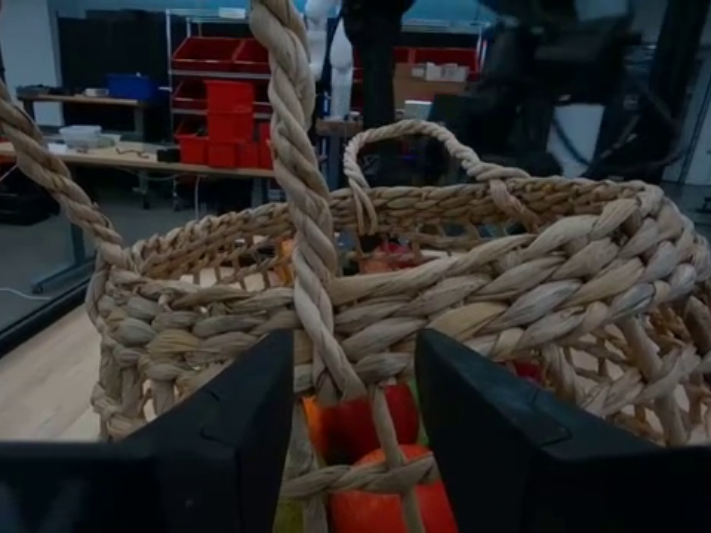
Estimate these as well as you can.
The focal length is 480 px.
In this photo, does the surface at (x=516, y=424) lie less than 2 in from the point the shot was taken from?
nope
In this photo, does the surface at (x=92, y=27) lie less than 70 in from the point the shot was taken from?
nope
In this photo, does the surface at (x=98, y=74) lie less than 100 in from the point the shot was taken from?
nope
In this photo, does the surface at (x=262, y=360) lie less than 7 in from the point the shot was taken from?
yep
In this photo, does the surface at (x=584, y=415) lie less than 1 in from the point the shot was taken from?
nope
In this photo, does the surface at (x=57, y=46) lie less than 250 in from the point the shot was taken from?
yep
